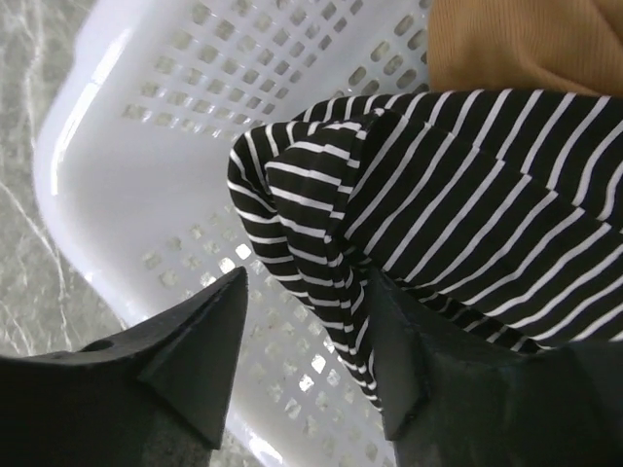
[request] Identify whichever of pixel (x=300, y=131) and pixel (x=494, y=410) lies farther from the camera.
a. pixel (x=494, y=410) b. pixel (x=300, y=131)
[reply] b.
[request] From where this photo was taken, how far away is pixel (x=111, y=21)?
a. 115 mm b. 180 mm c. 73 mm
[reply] a.
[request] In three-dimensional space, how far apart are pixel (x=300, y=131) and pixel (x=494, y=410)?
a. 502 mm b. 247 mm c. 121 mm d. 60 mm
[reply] c.
